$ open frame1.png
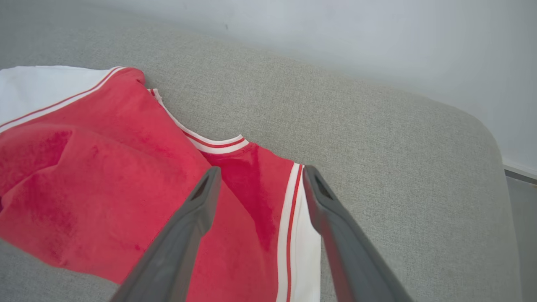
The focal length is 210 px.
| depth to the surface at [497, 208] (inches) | 10.4 |
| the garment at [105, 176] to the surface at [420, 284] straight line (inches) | 13.2 |
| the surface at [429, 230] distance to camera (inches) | 9.2 |
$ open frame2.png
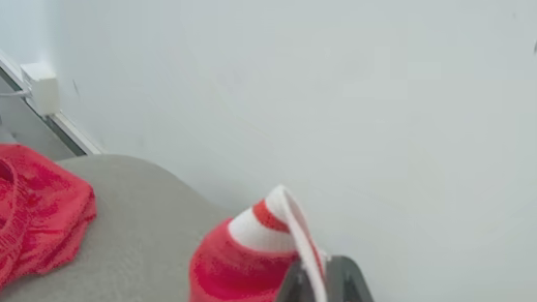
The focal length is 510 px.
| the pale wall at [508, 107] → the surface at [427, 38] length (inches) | 3.9 |
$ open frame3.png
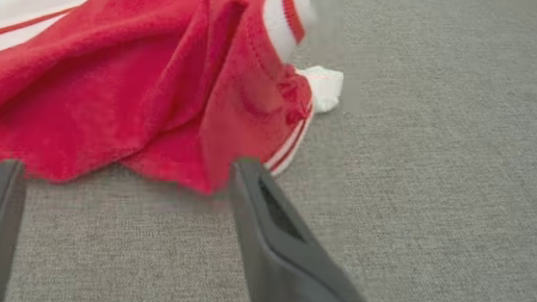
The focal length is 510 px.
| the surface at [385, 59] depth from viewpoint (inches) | 12.5 |
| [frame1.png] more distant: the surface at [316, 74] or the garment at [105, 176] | surface at [316, 74] |
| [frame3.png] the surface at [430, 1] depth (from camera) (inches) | 15.3 |
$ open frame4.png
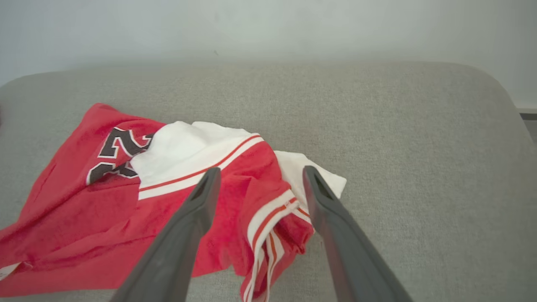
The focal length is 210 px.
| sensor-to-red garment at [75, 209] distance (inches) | 9.5 |
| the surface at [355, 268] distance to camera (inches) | 2.4 |
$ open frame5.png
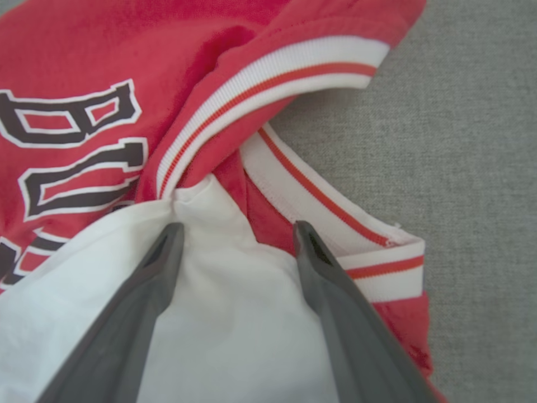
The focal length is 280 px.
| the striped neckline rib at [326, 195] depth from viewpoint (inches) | 4.5 |
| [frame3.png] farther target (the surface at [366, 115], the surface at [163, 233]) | surface at [366, 115] |
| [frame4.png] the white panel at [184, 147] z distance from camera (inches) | 9.8 |
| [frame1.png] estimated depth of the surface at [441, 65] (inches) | 15.6 |
